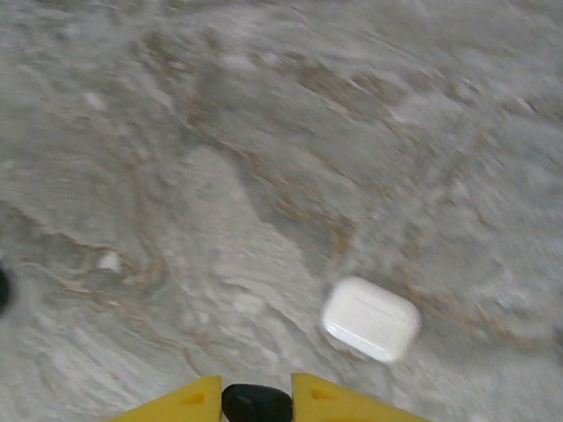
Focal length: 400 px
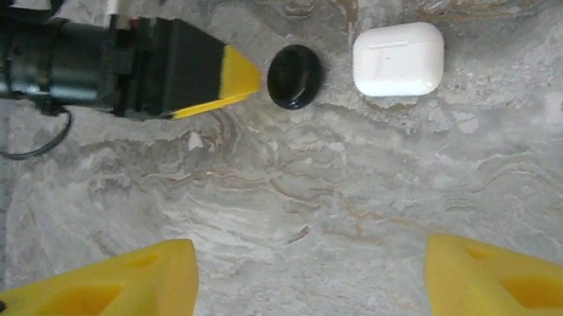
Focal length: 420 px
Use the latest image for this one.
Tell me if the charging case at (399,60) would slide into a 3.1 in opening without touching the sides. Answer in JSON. {"estimate": true}
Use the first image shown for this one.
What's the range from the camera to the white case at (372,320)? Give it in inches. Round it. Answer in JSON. {"estimate_in": 10}
